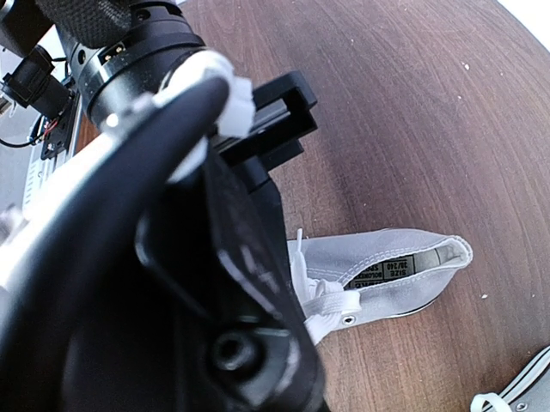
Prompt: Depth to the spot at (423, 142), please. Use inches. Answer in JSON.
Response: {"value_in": 9.7}

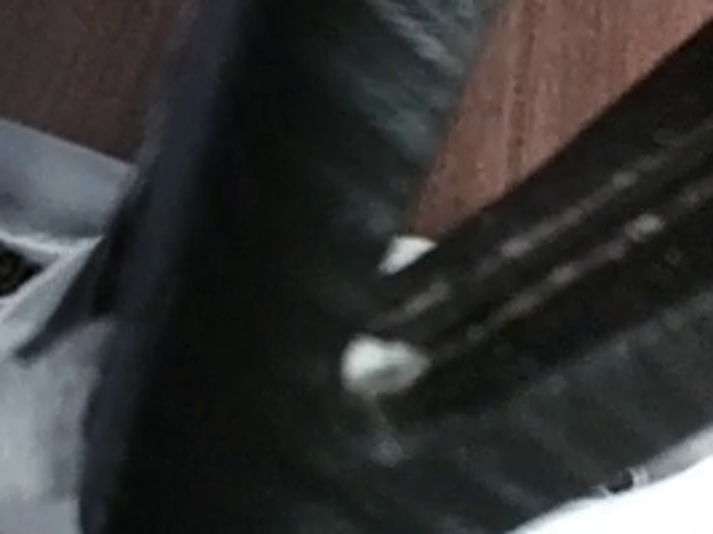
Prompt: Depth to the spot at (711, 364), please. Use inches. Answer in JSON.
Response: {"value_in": 1.7}

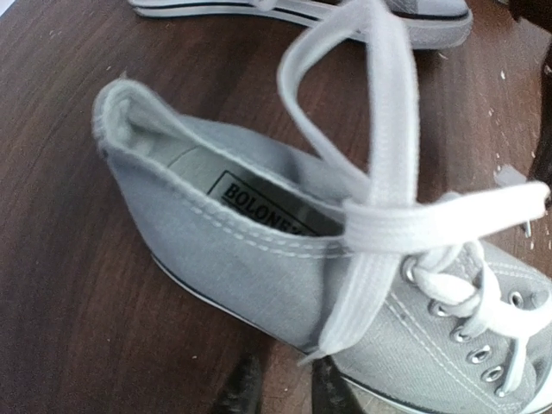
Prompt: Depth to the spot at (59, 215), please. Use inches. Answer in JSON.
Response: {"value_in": 5.0}

